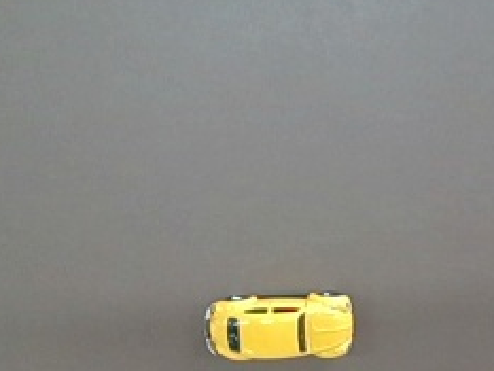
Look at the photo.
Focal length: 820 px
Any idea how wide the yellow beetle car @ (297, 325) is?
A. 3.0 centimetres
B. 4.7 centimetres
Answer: B
